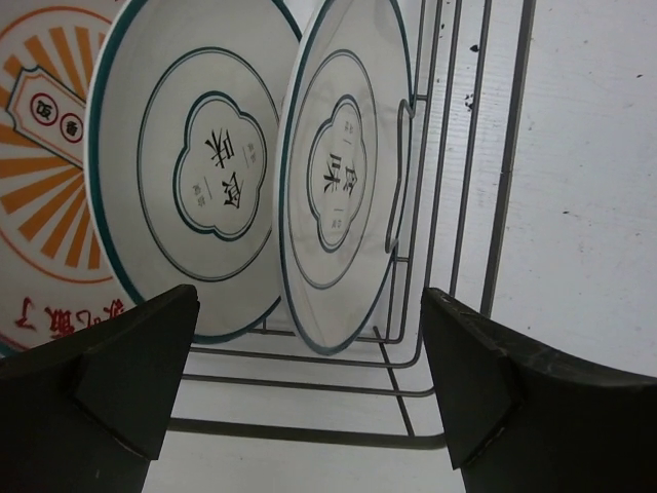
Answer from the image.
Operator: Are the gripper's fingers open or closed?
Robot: The gripper's fingers are open, with a wide gap between them.
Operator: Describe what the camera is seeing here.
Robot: Several printed plates stand in a metal wire rack on a pale, slightly marked surface. Two have teal rims and dark Chinese characters in the middle, and another has orange rays and red writing. Two dark gripper fingers reach in from the bottom corners.
Operator: Which has the lower depth value, the spot at pixel (x=65, y=218) or the spot at pixel (x=267, y=345)?
Robot: The spot at pixel (x=65, y=218)
Operator: Which one's nearer, the orange-rayed plate at (x=41, y=175) or the spot at pixel (x=433, y=458)?
Robot: The orange-rayed plate at (x=41, y=175)
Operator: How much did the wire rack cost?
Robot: The photo doesn't show what the rack cost, so I can't tell.
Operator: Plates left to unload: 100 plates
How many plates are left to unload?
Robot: There are 100 plates left to unload.
